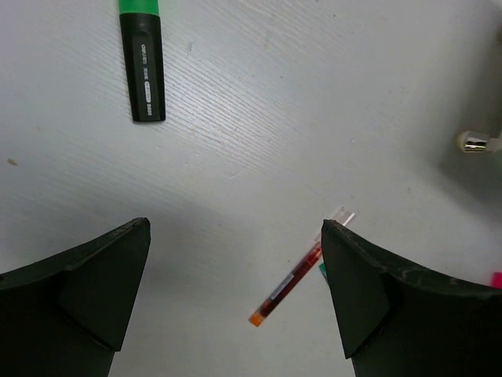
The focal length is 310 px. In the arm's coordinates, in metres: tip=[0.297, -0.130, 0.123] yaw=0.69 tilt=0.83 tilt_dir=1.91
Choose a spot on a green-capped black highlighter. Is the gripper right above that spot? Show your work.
Green-capped black highlighter: pixel (140, 19)
Going straight down, the gripper lands at: (193, 196)
Error right in the image ≈ -0.038 m
Error up in the image ≈ 0.127 m
Image right, in the arm's axes = (cos(yaw), sin(yaw)) = (cos(0.69), sin(0.69)) = (0.771, 0.637)
Image up, in the arm's axes = (-sin(yaw), cos(yaw)) = (-0.637, 0.771)
Move = error right × image right + error up × image up = -0.038 × (0.771, 0.637) + 0.127 × (-0.637, 0.771) = (-0.110, 0.074) m
Goal = tip + move = (0.297, -0.130) + (-0.110, 0.074) = (0.187, -0.056) m
Length of the move = √((-0.110)² + 0.074²) = 0.133 m
Lined up (within 0.02 m)? 0.133 ≥ 0.02, so no
